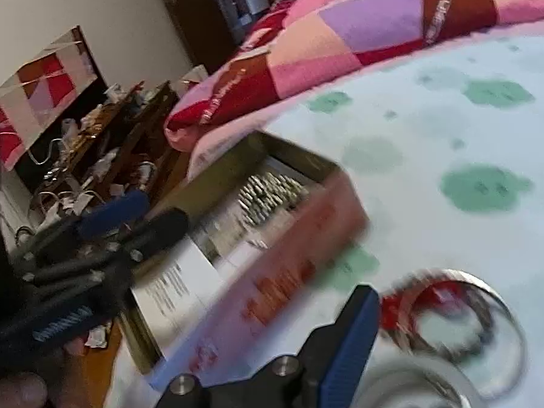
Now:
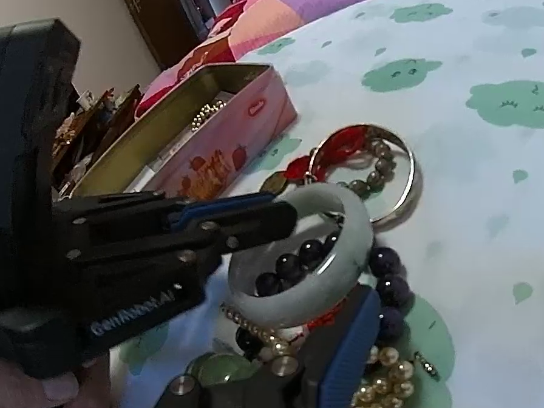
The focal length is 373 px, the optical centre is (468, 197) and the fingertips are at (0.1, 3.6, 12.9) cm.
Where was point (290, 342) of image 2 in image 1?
out of view
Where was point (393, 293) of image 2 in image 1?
out of view
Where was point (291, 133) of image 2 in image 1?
[363, 244]
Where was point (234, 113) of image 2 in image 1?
[302, 227]
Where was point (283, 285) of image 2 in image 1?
out of view
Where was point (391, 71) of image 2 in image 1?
[474, 181]
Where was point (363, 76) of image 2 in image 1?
[441, 178]
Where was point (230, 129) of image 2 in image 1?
[297, 243]
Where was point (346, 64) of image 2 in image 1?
[418, 153]
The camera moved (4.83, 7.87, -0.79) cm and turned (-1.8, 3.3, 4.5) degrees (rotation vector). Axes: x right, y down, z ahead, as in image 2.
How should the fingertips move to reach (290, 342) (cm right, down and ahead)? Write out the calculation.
In image 1: out of view, so can't triangulate
Estimated depth ≈ 12.4 cm
Right of the camera ≈ -6.9 cm
Down from the camera ≈ 5.6 cm
Offset = (right, down, depth) − fingertips = (-6.9, 5.6, 12.4) − (0.1, 3.6, 12.9) = (-7.0, 2.0, -0.5) cm
Between the fingers? no
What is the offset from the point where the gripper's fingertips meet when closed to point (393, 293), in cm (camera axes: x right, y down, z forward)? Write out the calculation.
In image 1: out of view, so can't triangulate
Estimated depth ≈ 13.8 cm
Right of the camera ≈ -2.9 cm
Down from the camera ≈ 3.7 cm
Offset = (right, down, depth) − fingertips = (-2.9, 3.7, 13.8) − (0.1, 3.6, 12.9) = (-3.0, 0.1, 0.9) cm
Between the fingers? maybe
